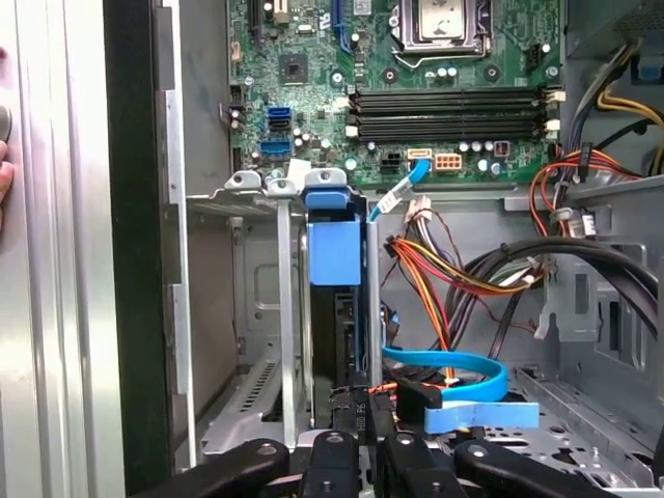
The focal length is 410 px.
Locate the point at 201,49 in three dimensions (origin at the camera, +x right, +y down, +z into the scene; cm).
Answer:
(-8.3, -13.1, 26.1)

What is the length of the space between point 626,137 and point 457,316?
201 mm

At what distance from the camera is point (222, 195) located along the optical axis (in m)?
0.186

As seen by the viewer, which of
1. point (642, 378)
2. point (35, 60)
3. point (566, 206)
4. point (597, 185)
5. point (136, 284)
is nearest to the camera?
point (136, 284)

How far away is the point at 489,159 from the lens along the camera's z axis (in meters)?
0.307

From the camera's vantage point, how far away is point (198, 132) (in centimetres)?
25.2

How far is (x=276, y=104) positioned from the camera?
12.24 inches

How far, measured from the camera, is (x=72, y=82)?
334mm

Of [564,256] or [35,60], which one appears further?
[35,60]

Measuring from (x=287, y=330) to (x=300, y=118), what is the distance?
0.187 metres

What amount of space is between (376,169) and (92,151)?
0.233m

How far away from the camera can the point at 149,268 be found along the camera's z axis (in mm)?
159

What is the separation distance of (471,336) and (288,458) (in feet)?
0.807

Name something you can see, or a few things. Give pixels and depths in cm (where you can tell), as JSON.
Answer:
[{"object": "motherboard", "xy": [415, 94], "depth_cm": 30.2}, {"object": "blue data cable", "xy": [488, 388]}, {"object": "metal cage wall", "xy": [279, 311]}, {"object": "disk", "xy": [334, 249], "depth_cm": 17.2}]

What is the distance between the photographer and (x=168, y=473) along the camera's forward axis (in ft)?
0.532

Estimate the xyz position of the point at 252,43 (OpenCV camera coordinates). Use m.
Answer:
(-0.060, -0.160, 0.310)

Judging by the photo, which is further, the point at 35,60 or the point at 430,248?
the point at 35,60

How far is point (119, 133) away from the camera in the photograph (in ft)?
0.513
